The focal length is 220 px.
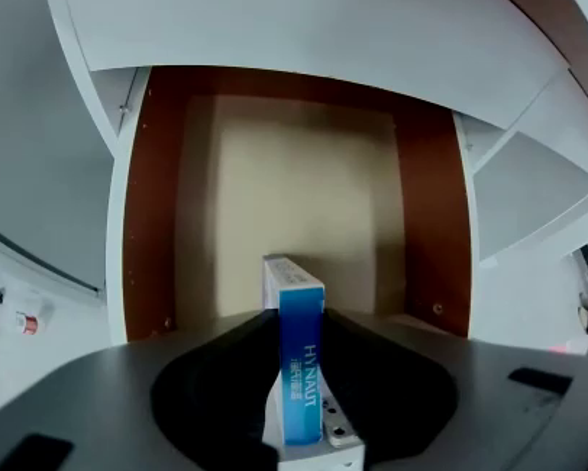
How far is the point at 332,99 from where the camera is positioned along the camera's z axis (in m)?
0.26

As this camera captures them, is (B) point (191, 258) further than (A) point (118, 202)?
Yes

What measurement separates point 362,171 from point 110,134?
0.27 meters

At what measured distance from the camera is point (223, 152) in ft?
0.82

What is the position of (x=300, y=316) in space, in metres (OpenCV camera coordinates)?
(0.003, 0.041, 0.108)

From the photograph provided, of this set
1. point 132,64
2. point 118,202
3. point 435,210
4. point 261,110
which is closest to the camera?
point 132,64

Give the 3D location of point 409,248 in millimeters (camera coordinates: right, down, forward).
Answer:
(152, 20, 271)

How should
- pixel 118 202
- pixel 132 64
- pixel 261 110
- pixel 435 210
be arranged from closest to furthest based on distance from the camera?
pixel 132 64 < pixel 118 202 < pixel 435 210 < pixel 261 110

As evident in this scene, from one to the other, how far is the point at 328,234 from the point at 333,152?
0.350 feet

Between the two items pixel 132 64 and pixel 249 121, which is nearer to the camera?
pixel 132 64

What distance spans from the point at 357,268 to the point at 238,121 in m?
0.24

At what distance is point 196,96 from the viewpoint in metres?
0.24

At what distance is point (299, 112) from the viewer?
10.37 inches

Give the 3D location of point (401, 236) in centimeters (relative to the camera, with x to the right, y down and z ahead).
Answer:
(14.6, 0.4, 27.9)

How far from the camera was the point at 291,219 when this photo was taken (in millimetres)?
262

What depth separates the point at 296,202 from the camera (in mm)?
263

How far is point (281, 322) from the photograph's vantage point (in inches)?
4.23

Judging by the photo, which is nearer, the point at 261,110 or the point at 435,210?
the point at 435,210

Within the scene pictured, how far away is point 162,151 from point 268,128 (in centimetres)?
13.2

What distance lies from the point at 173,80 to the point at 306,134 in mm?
170

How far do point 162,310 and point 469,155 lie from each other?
1.147ft

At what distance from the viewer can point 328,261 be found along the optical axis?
0.876ft

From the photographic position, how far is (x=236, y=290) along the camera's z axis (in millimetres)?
254
